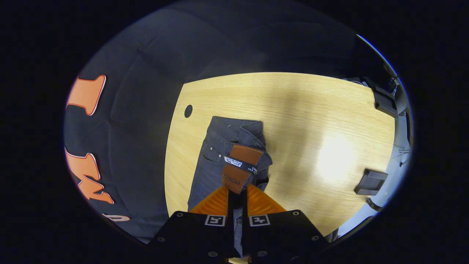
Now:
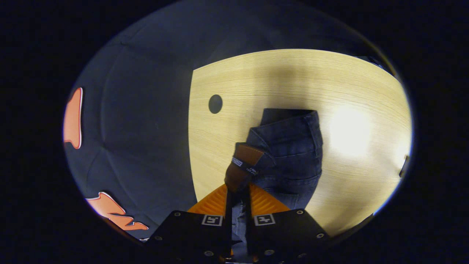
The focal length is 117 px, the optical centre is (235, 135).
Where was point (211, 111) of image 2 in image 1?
[185, 117]
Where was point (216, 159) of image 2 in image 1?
[183, 152]
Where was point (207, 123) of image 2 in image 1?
[182, 125]
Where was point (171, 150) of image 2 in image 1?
[153, 139]
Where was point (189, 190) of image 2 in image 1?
[160, 177]
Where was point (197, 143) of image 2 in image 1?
[173, 138]
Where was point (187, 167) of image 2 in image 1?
[163, 156]
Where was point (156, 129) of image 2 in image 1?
[147, 121]
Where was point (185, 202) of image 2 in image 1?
[154, 186]
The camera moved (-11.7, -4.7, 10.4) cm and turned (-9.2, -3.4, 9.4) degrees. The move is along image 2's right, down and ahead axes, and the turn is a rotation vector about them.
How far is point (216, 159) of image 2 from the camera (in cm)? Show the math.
Match in image 1: (183, 152)
Lens distortion: too large to triangulate
Depth by eye: about 32.7 cm
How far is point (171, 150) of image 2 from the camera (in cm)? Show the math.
Match in image 1: (153, 139)
Lens distortion: too large to triangulate
Depth by eye: about 33.8 cm
